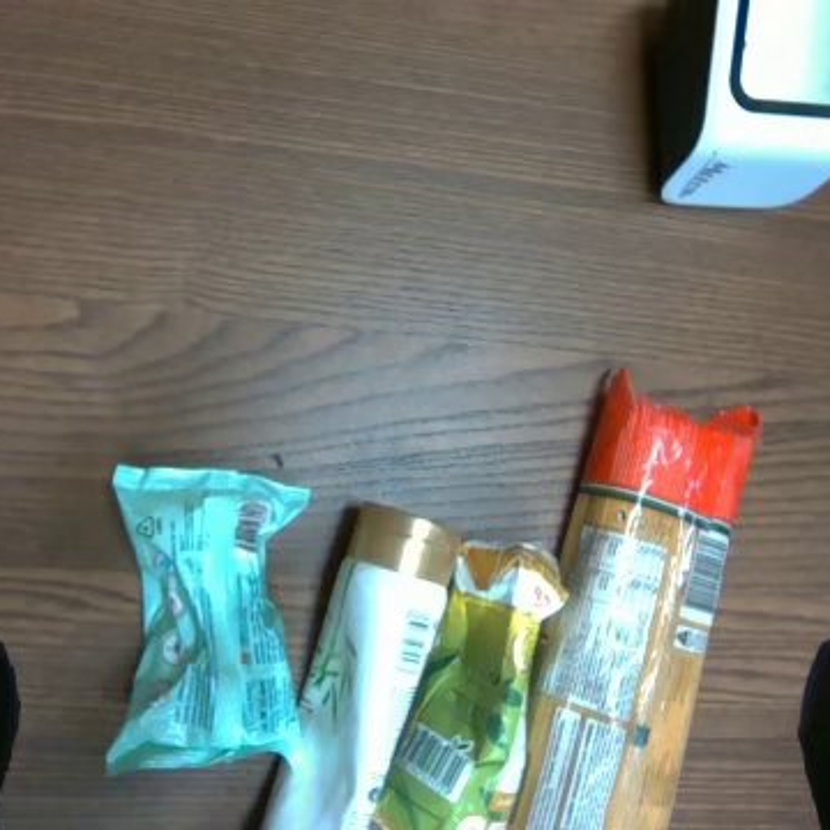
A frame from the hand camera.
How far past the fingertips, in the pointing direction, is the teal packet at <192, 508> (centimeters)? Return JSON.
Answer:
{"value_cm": 19.9}
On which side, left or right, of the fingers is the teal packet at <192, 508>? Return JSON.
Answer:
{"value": "left"}
